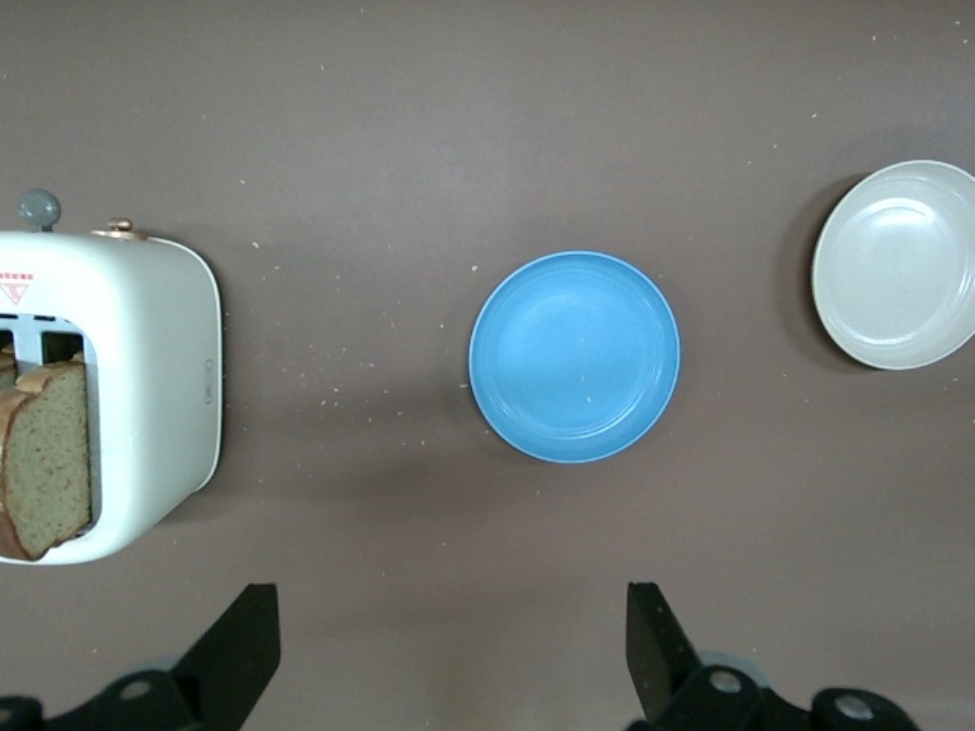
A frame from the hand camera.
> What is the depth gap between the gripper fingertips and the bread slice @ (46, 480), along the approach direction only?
7.1 inches
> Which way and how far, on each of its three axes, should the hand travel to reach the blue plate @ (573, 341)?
3.4 inches to the right, 2.2 inches up, 15.9 inches forward
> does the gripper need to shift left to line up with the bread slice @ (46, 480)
yes
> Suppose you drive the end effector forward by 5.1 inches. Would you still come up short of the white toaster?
yes
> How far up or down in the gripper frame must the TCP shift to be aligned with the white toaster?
3.6 inches up
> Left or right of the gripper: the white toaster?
left
